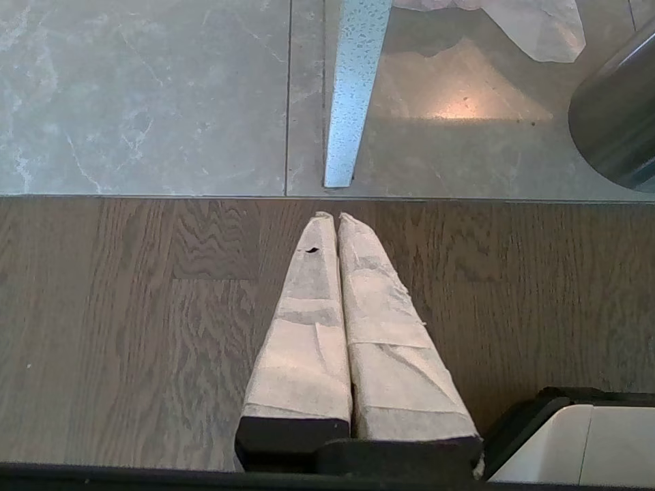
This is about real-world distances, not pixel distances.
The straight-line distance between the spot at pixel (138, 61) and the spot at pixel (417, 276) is 62 cm.
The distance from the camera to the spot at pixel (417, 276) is 70 cm.
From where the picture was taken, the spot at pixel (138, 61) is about 78 cm away.
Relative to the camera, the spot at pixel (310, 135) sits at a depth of 75 cm.
